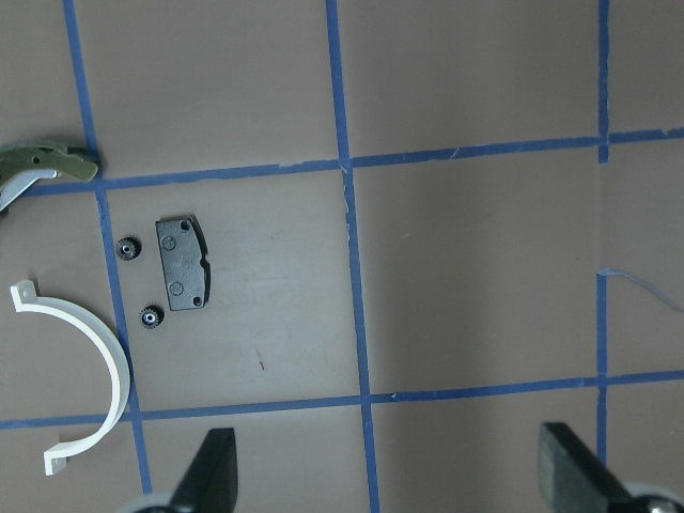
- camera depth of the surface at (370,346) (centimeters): 50.1
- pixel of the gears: (127,249)
